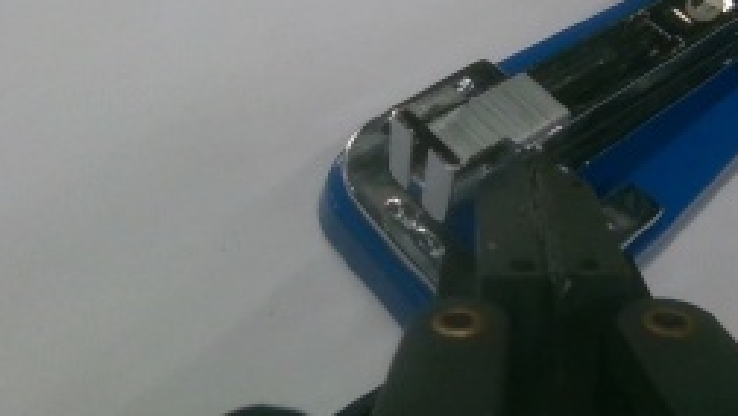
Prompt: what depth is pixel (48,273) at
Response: around 13.2 cm

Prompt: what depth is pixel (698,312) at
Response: around 6.8 cm

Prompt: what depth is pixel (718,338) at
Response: around 6.3 cm

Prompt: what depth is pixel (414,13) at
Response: around 17.5 cm

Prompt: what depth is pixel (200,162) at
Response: around 14.7 cm

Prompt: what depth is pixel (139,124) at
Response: around 15.3 cm

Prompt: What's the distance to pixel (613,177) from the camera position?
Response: around 12.4 cm

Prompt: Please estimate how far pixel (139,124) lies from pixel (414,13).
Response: around 7.7 cm

